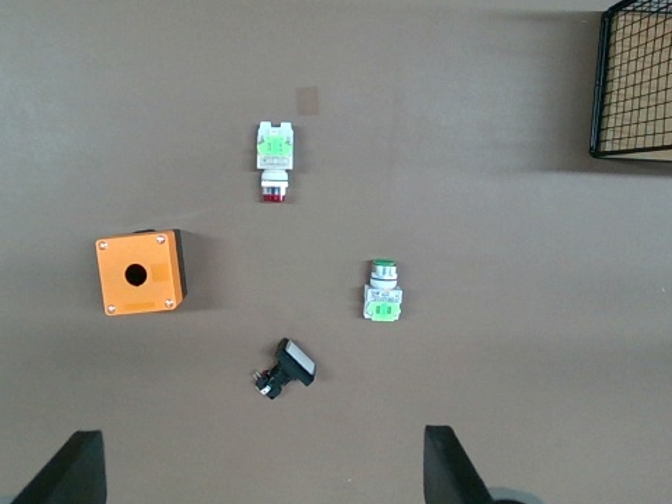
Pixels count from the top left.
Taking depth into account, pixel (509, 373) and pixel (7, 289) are 57.0 centimeters apart.
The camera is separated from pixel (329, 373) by 61.7 centimeters.
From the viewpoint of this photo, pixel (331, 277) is 60.3 centimeters away.
